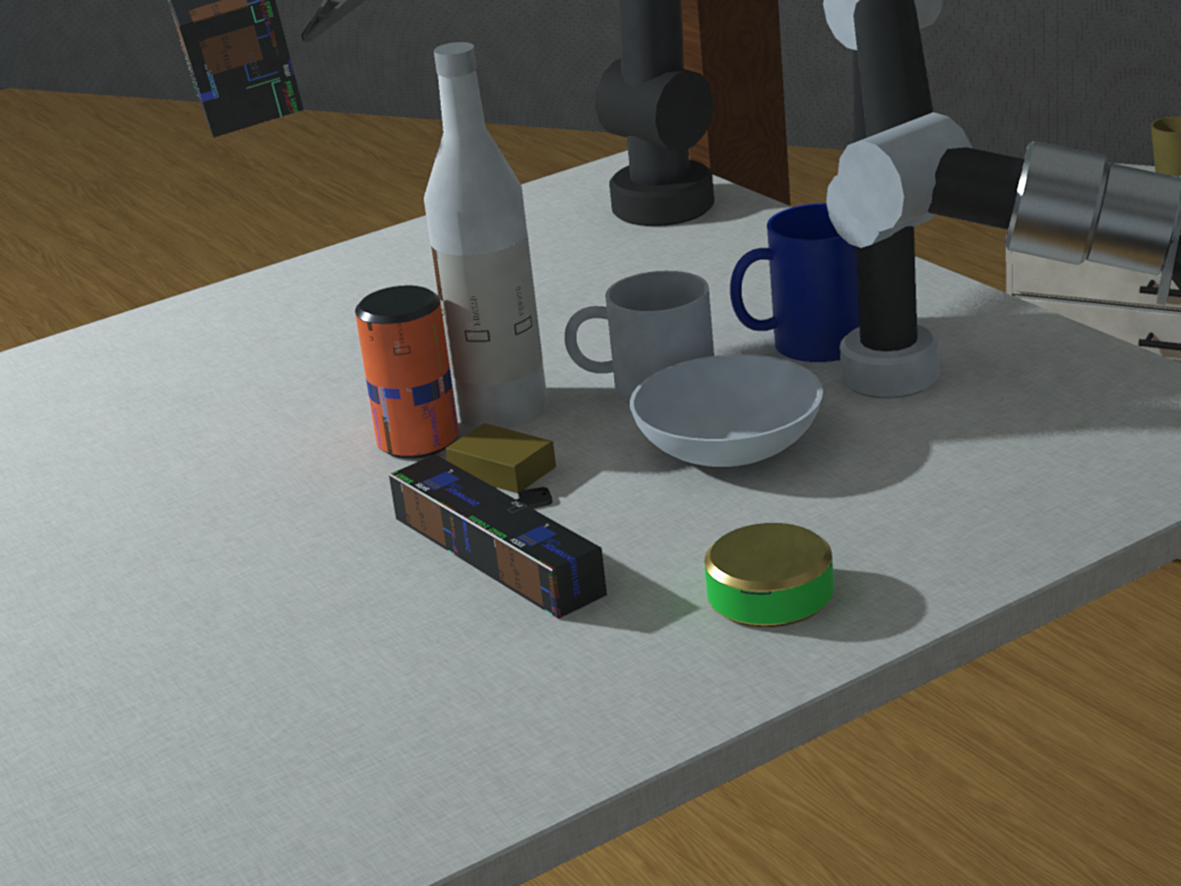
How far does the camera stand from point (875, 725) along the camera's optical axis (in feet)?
9.309

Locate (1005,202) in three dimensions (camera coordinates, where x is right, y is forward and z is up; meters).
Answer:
(0.257, 1.328, 0.149)

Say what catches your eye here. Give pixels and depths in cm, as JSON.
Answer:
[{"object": "bottle", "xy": [482, 260], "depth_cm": 163.7}]

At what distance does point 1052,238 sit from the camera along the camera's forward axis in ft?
4.330

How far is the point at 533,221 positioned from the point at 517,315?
44.6 cm

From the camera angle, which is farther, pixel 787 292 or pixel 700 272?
pixel 700 272

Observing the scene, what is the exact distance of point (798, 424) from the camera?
1.573 metres

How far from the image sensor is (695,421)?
5.471 feet

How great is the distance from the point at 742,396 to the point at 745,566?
294mm

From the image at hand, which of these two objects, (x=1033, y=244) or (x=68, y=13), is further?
(x=68, y=13)

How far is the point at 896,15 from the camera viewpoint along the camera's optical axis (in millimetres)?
1492

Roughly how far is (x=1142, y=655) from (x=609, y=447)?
1.490 m

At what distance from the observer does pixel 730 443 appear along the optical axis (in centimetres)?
155.7

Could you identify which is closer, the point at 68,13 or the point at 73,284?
the point at 73,284

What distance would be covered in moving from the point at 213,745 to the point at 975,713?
167.5cm

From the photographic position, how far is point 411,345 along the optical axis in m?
1.626

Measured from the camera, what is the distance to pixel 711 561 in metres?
1.420

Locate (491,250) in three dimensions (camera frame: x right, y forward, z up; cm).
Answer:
(-7.5, 163.5, 14.7)
